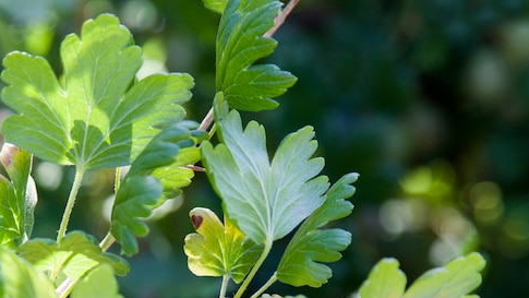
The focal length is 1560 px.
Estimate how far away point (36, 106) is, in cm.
34.4
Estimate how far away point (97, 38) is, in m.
0.342
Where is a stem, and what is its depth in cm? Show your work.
Position in the image: (70, 202)
Opposite edges: (58, 242), (81, 166)
Size in pixels = sqrt((81 - 58)^2 + (242 - 166)^2) = 79 px
True size ≈ 1.7 cm
Depth = focal length * true size / size in pixels = 1560 * 1.7 / 79 = 33.6 cm
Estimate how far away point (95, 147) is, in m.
0.347
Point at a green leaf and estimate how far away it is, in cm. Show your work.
Position in the image: (91, 99)
Opposite edges: (10, 106), (191, 86)
Size in pixels = sqrt((191 - 10)^2 + (106 - 86)^2) = 182 px
True size ≈ 4.0 cm
Depth = focal length * true size / size in pixels = 1560 * 4.0 / 182 = 34.3 cm
